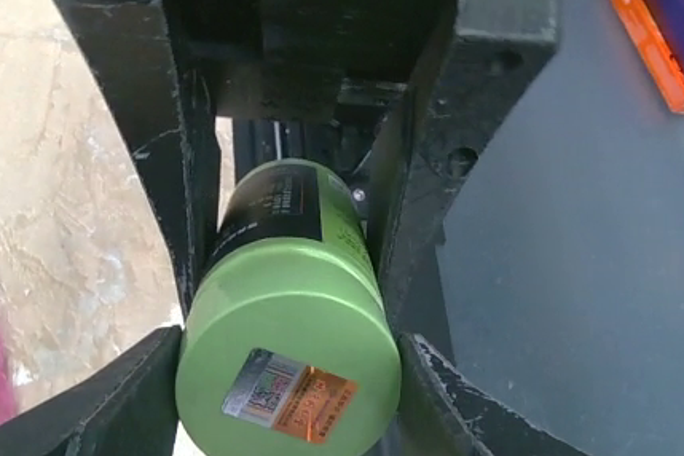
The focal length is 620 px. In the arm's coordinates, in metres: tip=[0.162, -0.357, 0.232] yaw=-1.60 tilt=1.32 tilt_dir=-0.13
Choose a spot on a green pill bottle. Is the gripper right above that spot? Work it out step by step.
Green pill bottle: at (289, 367)
Spot straight below the gripper: (288, 346)
Gap right in the image ≈ -0.004 m
Gap up in the image ≈ -0.008 m
Image right, in the arm's axes = (cos(yaw), sin(yaw)) = (cos(-1.60), sin(-1.60)) = (-0.029, -1.000)
Image up, in the arm's axes = (-sin(yaw), cos(yaw)) = (1.000, -0.029)
Move = gap right × image right + gap up × image up = -0.004 × (-0.029, -1.000) + (-0.008) × (1.000, -0.029) = (-0.008, 0.004) m
New position = tip + move = (0.162, -0.357) + (-0.008, 0.004) = (0.154, -0.353) m
Length of the move = √((-0.008)² + 0.004²) = 0.009 m
Lined up (within 0.02 m)? 0.009 < 0.02, so yes
